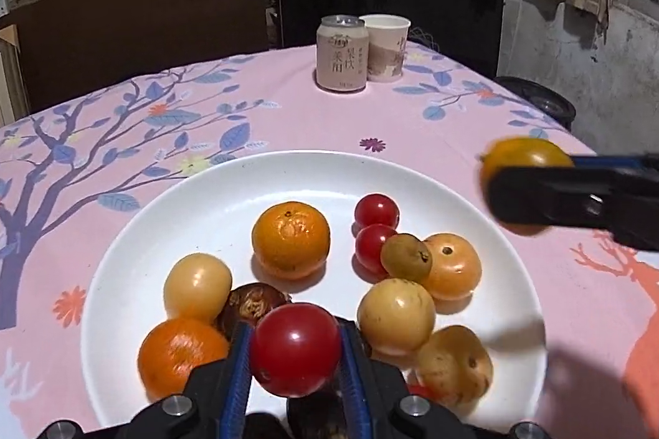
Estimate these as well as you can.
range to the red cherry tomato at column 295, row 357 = 10.3 cm
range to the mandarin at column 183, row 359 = 15.8 cm
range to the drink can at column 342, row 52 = 41.7 cm
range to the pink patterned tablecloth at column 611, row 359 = 18.5 cm
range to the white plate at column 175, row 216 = 25.3 cm
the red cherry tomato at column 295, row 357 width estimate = 2.7 cm
